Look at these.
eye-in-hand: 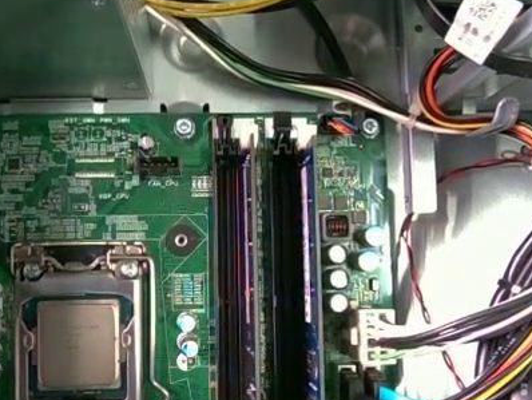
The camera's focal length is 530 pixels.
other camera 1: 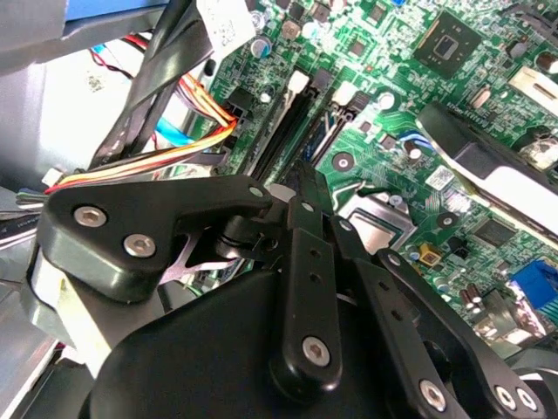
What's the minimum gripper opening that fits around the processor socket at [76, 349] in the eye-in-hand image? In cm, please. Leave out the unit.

3.0

